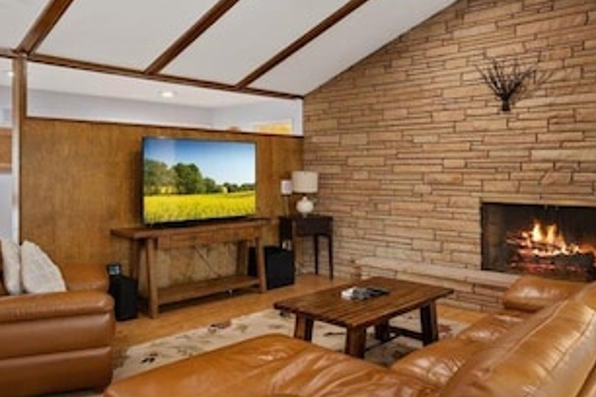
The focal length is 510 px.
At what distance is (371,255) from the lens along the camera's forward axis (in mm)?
6072

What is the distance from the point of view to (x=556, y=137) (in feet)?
15.6

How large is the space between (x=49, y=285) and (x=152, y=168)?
6.42ft

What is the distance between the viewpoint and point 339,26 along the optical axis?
523 centimetres

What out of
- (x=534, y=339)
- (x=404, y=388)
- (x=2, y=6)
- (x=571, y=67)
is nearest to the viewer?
(x=534, y=339)

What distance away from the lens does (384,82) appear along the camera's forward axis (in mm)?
5898

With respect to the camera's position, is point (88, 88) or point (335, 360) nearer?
point (335, 360)

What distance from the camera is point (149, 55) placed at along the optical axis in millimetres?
4845

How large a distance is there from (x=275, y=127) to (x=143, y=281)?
152 inches

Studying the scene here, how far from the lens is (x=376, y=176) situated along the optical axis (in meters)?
5.99

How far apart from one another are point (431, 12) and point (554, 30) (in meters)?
1.25

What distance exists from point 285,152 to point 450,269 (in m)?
2.44

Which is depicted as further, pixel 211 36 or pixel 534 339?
pixel 211 36

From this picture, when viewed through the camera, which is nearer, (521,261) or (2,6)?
(2,6)

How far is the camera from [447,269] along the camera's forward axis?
5289 millimetres

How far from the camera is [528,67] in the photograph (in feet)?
16.0

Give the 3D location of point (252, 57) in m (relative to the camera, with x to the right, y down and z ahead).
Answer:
(-0.50, -1.50, 5.36)

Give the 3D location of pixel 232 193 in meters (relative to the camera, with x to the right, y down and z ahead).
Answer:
(-0.73, -0.07, 5.63)

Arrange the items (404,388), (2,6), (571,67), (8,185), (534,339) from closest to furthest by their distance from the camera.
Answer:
(534,339) → (404,388) → (2,6) → (571,67) → (8,185)

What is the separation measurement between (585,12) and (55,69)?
16.4 feet

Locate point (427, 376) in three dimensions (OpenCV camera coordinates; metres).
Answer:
(0.56, 0.77, 2.32)

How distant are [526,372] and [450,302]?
419cm

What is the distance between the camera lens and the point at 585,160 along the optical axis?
4613mm
